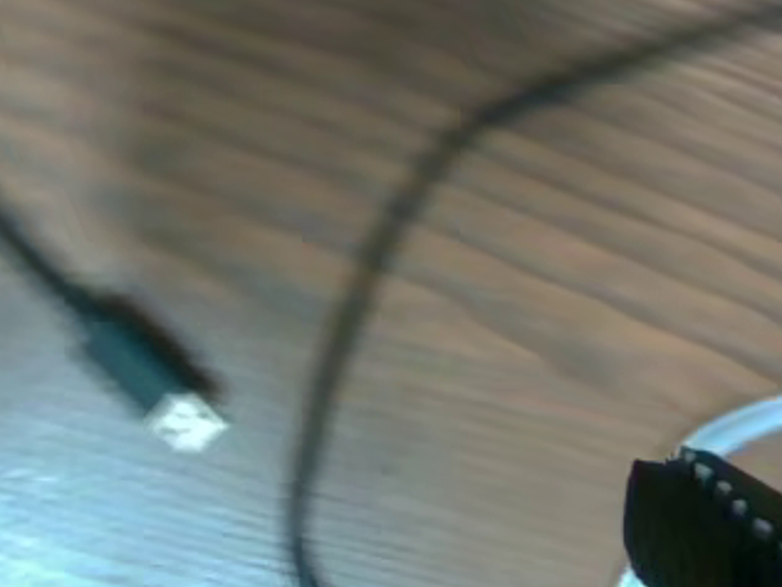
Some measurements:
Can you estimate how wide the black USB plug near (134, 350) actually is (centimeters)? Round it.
2

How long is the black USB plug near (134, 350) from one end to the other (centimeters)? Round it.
5

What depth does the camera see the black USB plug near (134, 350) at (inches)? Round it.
8

